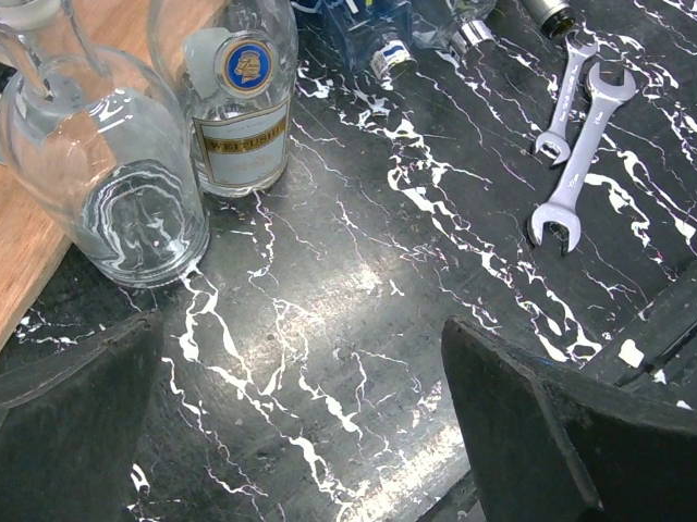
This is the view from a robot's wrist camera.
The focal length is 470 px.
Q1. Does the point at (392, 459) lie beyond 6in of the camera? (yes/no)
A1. yes

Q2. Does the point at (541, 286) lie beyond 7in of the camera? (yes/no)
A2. yes

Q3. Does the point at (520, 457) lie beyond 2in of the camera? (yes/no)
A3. yes

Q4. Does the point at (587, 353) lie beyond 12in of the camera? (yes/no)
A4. yes

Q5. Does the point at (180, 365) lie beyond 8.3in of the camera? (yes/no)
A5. yes

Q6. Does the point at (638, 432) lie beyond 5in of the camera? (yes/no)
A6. no

